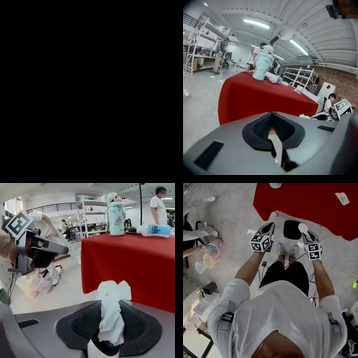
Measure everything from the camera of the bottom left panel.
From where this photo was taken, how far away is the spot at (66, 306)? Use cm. 99 centimeters
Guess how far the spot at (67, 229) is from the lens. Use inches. 164 inches
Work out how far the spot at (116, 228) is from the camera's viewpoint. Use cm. 30 centimeters
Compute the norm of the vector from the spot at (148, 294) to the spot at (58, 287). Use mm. 1426 millimeters
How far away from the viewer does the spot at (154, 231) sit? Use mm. 212 millimeters
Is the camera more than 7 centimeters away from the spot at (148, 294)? yep
